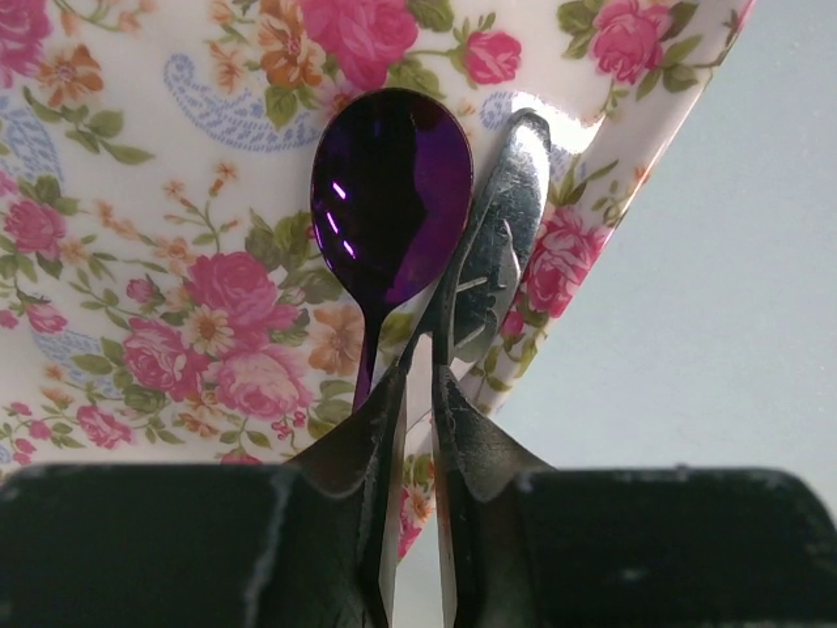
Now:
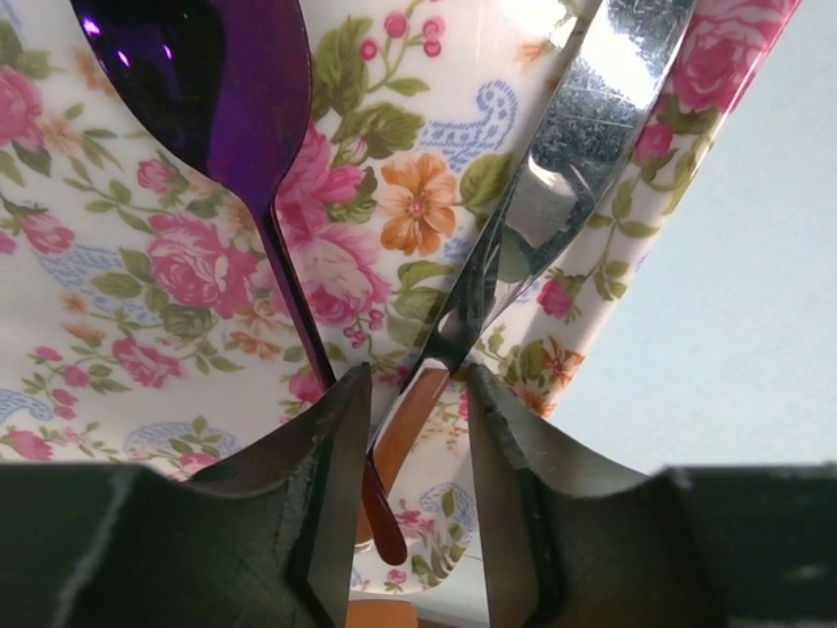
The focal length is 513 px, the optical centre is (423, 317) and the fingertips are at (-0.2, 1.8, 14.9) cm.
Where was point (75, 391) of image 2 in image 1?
[35, 442]
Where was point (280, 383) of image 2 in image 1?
[214, 459]
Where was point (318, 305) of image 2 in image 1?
[253, 402]
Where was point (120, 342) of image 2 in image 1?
[85, 407]
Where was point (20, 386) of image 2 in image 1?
out of view
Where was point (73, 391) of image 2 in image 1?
[34, 442]
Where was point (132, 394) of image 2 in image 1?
[85, 451]
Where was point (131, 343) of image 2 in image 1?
[94, 410]
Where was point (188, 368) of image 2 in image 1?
[138, 436]
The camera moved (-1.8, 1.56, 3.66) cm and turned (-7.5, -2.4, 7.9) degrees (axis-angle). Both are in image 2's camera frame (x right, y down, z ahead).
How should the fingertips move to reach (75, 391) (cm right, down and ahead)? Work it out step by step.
In image 1: (35, 442)
Lens distortion: small
With the camera's turn undone = (35, 442) rotated by (7.5, 2.4, -7.9) degrees = (93, 418)
Shift in y = 418 - 391 = 27 px
Pixels from centre = 418 - 317 = 101 px
Depth = (focal length * move down - pixels from centre * move ahead) / shift = (513 * 1.56 - 101 * 3.66) / 27 = (800.28 - 369.66) / 27 = 430.62 / 27 = 15.9 cm
Right of the camera = (x - centre x) * depth / focal length = (75 - 423) * 15.9 / 513 = -10.8 cm
Down from the camera = (y - centre y) * depth / focal length = (391 - 317) * 15.9 / 513 = 2.3 cm
Offset = (right, down, depth) - fingertips = (-10.8, 2.3, 15.9) - (-0.2, 1.8, 14.9) = (-10.6, 0.5, 1.0) cm
Between the fingers? no
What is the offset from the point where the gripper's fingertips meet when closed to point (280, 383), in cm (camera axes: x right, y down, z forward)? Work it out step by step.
In image 1: (214, 459)
Lens distortion: small
With the camera's turn undone = (214, 459) rotated by (7.5, 2.4, -7.9) degrees = (260, 412)
Shift in y = 412 - 383 = 29 px
Pixels from centre = 412 - 317 = 95 px
Depth = (focal length * move down - pixels from centre * move ahead) / shift = (513 * 1.56 - 95 * 3.66) / 29 = (800.28 - 347.7) / 29 = 452.58 / 29 = 15.6 cm
Right of the camera = (x - centre x) * depth / focal length = (280 - 423) * 15.6 / 513 = -4.3 cm
Down from the camera = (y - centre y) * depth / focal length = (383 - 317) * 15.6 / 513 = 2.0 cm
Offset = (right, down, depth) - fingertips = (-4.3, 2.0, 15.6) - (-0.2, 1.8, 14.9) = (-4.1, 0.2, 0.7) cm
Between the fingers? maybe
